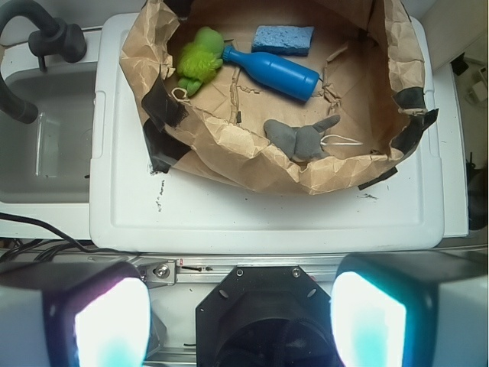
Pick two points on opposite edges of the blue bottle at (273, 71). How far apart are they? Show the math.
Physical size ~ 11.3 cm
Opposite edges: (223, 50), (314, 88)
Size in the image = sqrt((314 - 223)**2 + (88 - 50)**2) = 99 px
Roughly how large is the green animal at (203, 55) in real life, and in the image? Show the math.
Physical size ~ 7.4 cm
Opposite edges: (178, 85), (221, 35)
Size in the image = sqrt((221 - 178)**2 + (85 - 35)**2) = 66 px
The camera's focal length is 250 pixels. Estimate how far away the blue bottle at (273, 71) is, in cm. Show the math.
Depth = focal length * physical size / size in the image = 250 * 11.3 / 99 = 28.5 cm
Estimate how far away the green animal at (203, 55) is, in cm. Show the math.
Depth = focal length * physical size / size in the image = 250 * 7.4 / 66 = 28.0 cm
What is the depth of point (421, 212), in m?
0.287
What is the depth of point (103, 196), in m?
0.294
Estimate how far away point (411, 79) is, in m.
0.202
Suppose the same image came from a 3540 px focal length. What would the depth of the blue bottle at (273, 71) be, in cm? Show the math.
Depth = focal length * physical size / size in the image = 3540 * 11.3 / 99 = 404.1 cm
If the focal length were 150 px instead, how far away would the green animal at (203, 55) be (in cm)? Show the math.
Depth = focal length * physical size / size in the image = 150 * 7.4 / 66 = 16.8 cm
